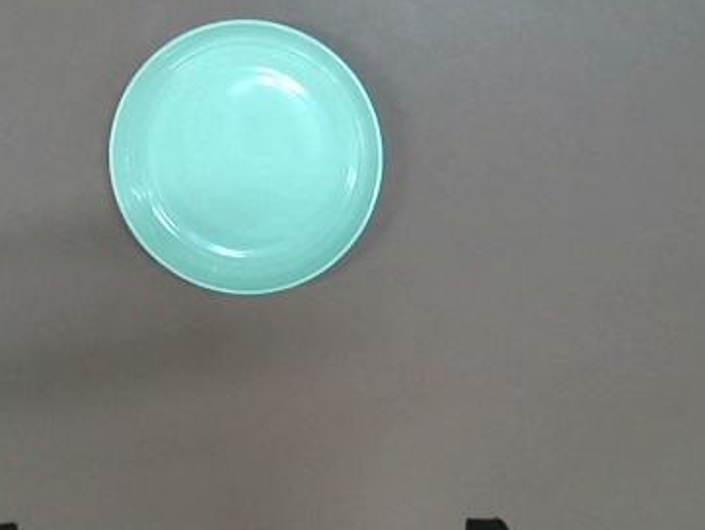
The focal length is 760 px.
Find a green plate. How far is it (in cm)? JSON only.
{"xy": [246, 158], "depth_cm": 56.9}
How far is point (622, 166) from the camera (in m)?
0.57
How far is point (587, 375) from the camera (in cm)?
60.6
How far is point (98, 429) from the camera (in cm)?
62.2
